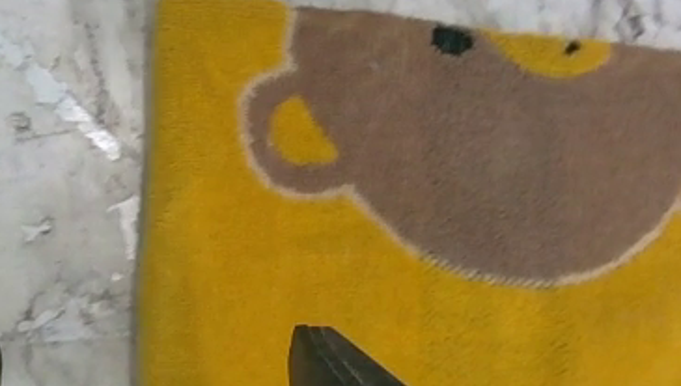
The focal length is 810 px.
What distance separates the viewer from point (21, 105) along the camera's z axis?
21.2 centimetres

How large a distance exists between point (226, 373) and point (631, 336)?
0.123m

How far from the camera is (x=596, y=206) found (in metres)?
0.262

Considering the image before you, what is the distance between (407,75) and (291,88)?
35mm

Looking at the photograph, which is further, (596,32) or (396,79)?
(596,32)

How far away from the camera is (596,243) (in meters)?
0.261

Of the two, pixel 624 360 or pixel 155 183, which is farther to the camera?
pixel 624 360

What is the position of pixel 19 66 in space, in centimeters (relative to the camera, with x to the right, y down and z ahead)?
(-8.9, -3.6, 21.5)

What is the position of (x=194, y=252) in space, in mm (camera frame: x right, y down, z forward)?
(-39, 16, 213)

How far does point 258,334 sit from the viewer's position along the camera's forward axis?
0.215 metres

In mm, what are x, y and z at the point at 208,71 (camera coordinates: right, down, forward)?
(-36, -33, 220)

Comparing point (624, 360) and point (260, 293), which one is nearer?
point (260, 293)

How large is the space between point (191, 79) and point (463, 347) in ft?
0.351

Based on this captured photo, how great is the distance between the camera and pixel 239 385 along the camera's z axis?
8.31 inches

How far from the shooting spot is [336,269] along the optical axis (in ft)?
0.749

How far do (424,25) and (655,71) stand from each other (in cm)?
7.5

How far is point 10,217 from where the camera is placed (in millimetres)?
205

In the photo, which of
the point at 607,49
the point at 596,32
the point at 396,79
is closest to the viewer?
the point at 396,79

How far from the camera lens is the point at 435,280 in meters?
0.236

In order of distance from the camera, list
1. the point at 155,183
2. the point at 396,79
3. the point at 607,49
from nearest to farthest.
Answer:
the point at 155,183 < the point at 396,79 < the point at 607,49

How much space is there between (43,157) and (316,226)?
7.8cm

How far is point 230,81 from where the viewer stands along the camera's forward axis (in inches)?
8.70

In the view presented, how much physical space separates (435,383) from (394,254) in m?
0.037
